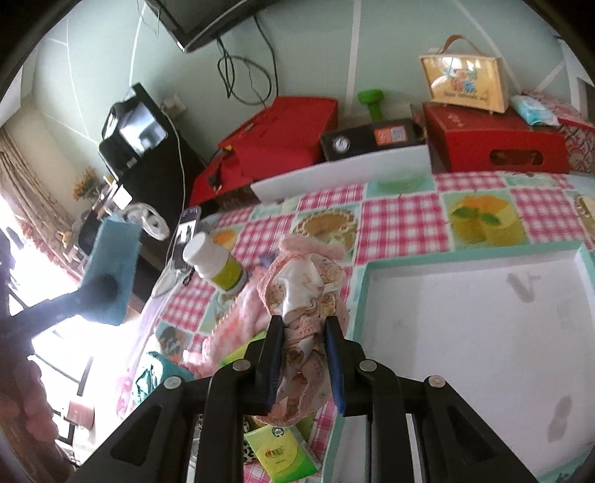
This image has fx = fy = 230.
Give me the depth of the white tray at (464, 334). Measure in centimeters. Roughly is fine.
around 17 cm
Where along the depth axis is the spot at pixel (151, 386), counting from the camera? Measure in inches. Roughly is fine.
around 7 in
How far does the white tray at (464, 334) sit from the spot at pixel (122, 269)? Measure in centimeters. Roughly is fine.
around 30 cm
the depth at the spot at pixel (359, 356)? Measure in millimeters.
around 85 mm
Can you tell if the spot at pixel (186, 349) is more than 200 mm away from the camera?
yes
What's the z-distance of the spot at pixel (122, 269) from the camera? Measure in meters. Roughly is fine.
around 0.13 m
